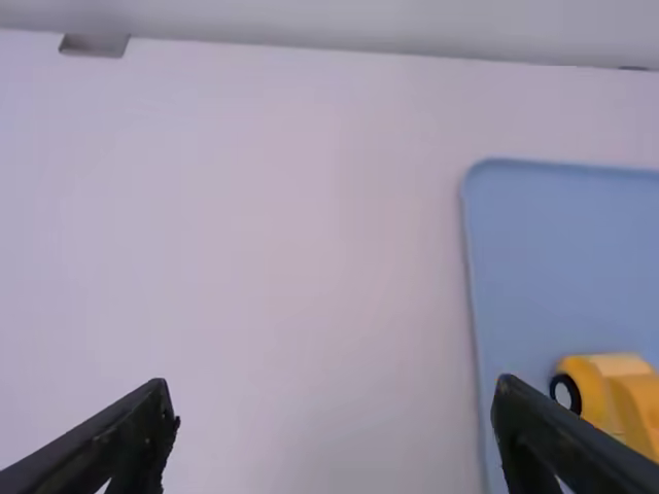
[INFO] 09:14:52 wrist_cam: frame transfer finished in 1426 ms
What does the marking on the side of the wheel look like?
White circle with a black ring
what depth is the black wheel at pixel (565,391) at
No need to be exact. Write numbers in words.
twenty-six centimetres
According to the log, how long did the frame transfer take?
The frame transfer took 1426 ms.
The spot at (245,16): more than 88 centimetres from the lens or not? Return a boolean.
false
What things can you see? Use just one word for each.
Table, tray, toy, gripper
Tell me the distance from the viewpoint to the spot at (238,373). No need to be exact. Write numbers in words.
twenty-eight centimetres
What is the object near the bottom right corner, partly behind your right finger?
It looks like a yellow toy vehicle.
